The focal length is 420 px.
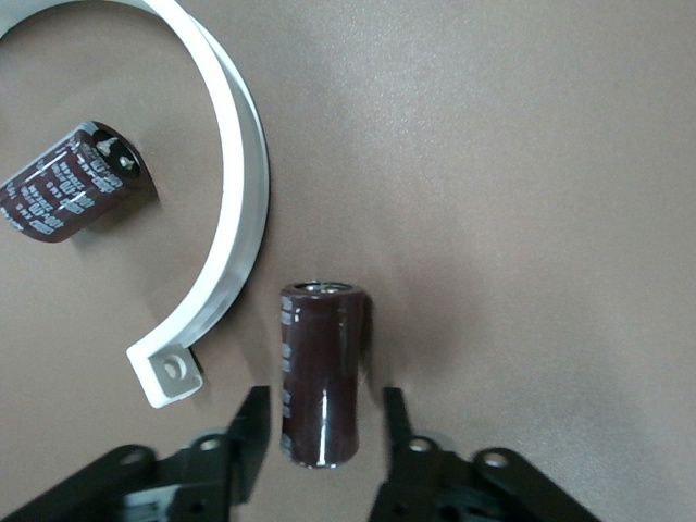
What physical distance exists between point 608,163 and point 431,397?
106mm

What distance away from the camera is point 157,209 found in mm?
179

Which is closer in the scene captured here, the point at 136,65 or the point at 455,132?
the point at 455,132

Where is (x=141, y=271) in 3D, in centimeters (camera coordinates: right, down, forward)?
(-9.1, 0.2, 18.3)

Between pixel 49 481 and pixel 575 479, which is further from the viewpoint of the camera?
pixel 49 481

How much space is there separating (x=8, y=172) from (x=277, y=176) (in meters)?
0.130

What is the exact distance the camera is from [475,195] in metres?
0.154

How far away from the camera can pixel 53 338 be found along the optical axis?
195 millimetres

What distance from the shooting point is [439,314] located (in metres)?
0.161

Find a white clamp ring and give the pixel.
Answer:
[235, 208]

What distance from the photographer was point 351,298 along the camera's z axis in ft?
0.480

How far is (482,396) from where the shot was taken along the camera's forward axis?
0.161 meters

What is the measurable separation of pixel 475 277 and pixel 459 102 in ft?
0.210

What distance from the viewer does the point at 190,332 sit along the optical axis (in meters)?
0.164

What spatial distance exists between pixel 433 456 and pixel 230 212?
10.0 cm

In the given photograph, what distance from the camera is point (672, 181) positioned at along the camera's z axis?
0.465 ft

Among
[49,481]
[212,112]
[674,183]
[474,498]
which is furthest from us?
[49,481]

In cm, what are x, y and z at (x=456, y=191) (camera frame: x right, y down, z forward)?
(3.9, -2.7, 15.5)
